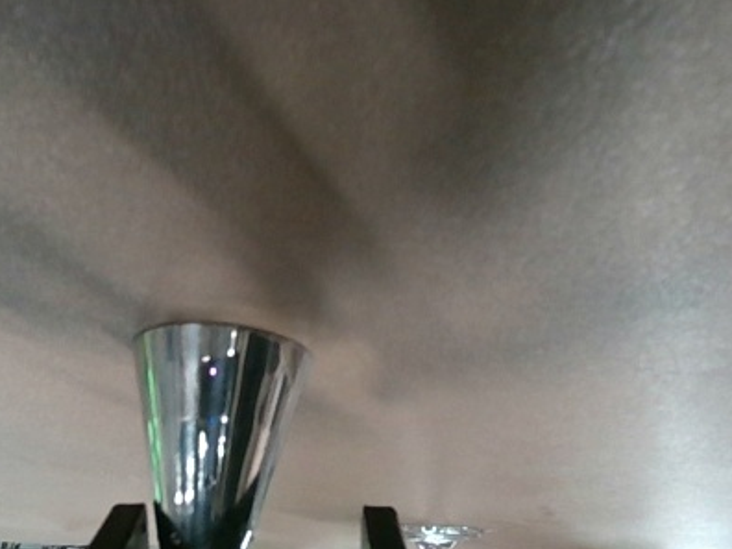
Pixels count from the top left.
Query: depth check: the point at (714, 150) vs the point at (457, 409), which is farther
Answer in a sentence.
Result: The more distant is the point at (457, 409).
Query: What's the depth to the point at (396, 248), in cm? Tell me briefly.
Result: Maybe 11 centimeters.
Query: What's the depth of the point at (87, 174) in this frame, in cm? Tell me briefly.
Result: Approximately 9 centimeters.
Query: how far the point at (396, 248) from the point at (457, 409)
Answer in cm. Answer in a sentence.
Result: I'd say 10 centimeters.
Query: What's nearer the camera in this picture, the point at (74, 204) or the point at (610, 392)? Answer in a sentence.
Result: The closer one is the point at (74, 204).
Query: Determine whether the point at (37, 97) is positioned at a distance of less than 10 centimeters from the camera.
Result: yes
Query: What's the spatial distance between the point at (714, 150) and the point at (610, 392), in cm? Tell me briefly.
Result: About 11 centimeters apart.
